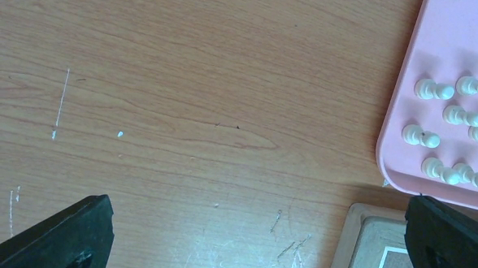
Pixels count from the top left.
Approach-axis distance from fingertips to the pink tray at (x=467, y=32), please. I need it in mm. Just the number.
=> 178
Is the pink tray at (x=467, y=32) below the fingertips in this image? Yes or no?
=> No
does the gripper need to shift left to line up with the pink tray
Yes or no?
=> No
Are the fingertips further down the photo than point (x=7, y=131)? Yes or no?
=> Yes
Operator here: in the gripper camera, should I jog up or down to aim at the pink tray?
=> up
